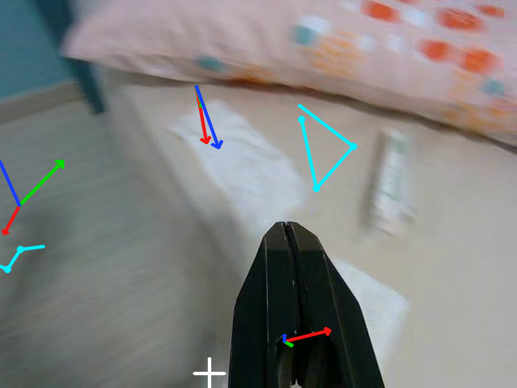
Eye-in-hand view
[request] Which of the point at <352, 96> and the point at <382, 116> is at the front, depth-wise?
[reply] The point at <352, 96>.
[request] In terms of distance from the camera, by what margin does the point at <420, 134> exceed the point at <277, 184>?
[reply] 6.1cm.
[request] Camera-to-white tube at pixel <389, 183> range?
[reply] 36.4cm.
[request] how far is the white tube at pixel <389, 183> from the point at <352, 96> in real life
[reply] 11.1cm.
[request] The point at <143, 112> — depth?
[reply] 41.3cm.
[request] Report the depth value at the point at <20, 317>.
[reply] 81.2cm.
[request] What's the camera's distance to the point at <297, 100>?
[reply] 44.9cm.
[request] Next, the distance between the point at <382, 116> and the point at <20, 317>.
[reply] 95.3cm.
